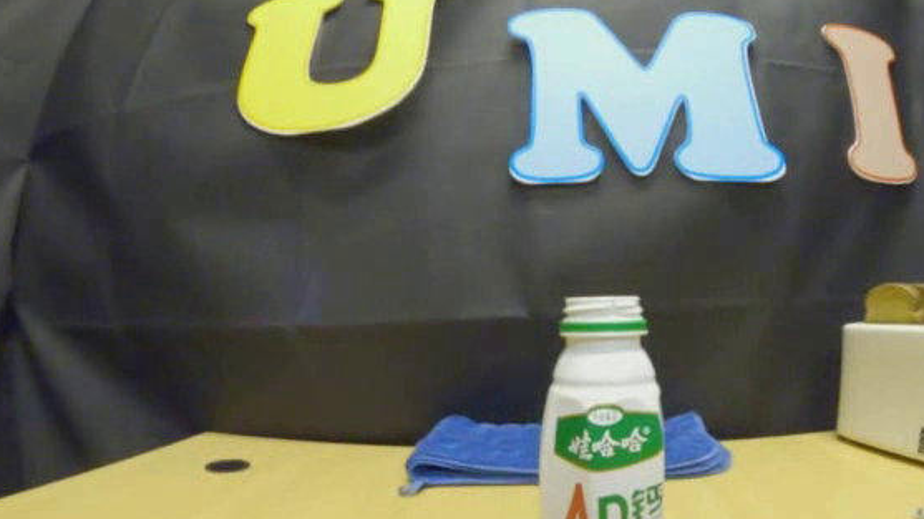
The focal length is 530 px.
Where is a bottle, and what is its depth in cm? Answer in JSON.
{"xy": [604, 430], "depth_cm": 23.3}
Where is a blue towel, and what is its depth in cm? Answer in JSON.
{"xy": [471, 455], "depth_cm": 57.0}
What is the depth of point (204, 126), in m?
0.682
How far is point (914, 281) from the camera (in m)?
0.685
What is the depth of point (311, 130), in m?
0.671
